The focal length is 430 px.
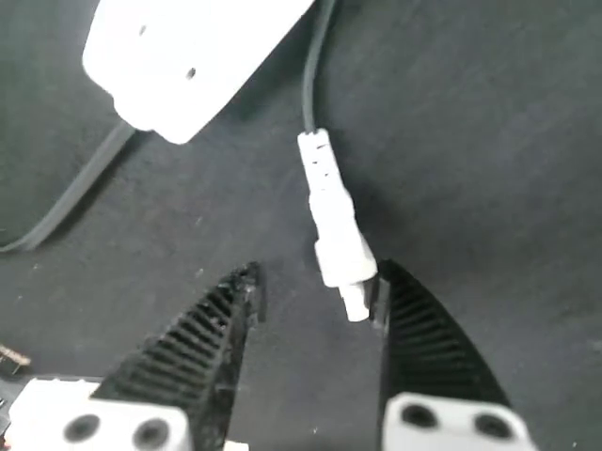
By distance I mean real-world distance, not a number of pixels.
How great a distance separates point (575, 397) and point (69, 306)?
19.9 centimetres

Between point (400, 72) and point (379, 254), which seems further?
point (379, 254)

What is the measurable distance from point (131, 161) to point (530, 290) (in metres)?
0.13

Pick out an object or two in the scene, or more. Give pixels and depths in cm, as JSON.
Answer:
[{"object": "small white two-prong plug", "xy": [334, 225], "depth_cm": 11.4}, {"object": "white socket block", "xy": [187, 53], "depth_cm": 8.6}]

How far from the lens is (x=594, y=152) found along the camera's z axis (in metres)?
0.10

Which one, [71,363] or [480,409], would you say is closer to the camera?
[480,409]

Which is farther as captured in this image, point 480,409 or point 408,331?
point 408,331

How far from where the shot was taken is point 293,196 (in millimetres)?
125

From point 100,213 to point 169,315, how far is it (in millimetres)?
50

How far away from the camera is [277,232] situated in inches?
5.28

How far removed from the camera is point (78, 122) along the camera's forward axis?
0.12 metres

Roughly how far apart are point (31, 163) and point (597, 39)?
0.502 ft

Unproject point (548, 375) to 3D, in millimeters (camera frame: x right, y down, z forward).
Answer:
(90, 56, 153)

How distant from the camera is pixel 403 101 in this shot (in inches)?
4.06

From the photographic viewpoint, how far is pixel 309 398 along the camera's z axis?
187 millimetres

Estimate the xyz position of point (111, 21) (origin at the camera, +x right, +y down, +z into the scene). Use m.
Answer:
(-0.037, -0.040, 0.086)

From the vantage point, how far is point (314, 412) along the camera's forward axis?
19.4 centimetres

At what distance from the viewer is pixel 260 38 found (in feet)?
0.27
